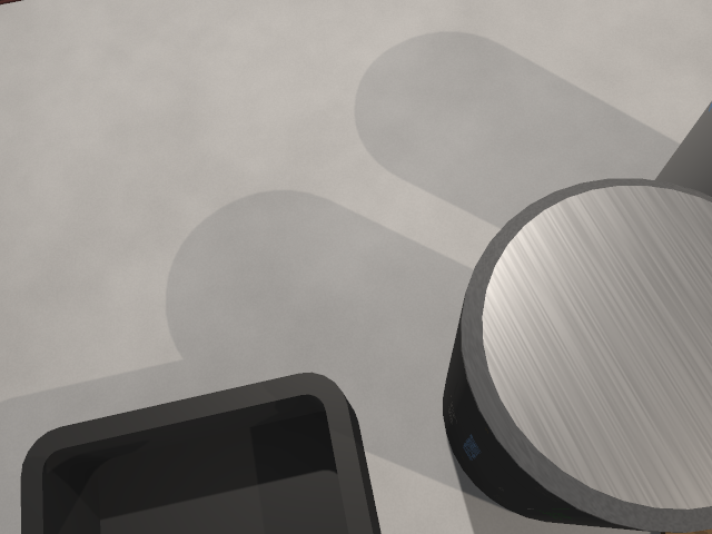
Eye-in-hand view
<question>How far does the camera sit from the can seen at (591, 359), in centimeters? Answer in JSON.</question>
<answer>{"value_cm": 13}</answer>
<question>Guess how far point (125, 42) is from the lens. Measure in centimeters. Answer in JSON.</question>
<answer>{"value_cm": 31}</answer>
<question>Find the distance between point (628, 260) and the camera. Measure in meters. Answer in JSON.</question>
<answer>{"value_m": 0.13}</answer>
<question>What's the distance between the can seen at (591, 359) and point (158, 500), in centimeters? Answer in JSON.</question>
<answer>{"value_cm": 17}</answer>
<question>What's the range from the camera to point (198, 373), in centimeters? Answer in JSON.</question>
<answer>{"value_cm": 25}</answer>
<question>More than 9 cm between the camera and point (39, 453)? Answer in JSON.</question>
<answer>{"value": true}</answer>
